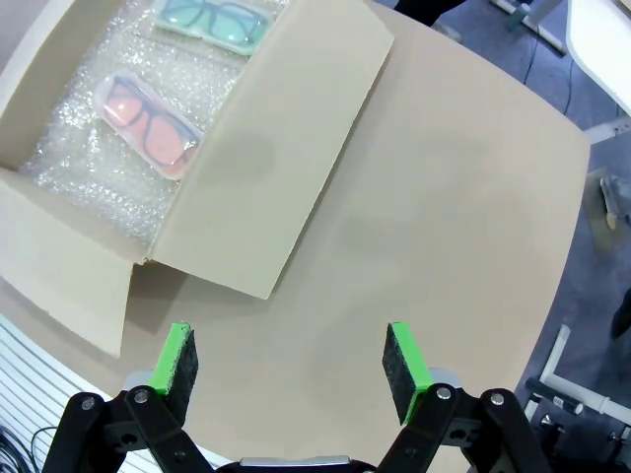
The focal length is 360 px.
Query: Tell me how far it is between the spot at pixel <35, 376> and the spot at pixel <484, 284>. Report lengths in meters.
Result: Around 0.587 meters, point to point.
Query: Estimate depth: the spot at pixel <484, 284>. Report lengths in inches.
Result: Roughly 15.3 inches from the viewpoint.
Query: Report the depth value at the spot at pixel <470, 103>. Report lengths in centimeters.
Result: That's 39.7 centimeters.
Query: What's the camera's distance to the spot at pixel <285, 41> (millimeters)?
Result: Around 292 millimeters.
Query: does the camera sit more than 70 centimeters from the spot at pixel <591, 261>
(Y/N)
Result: Y.
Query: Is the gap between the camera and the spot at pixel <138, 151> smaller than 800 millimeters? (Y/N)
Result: Y.
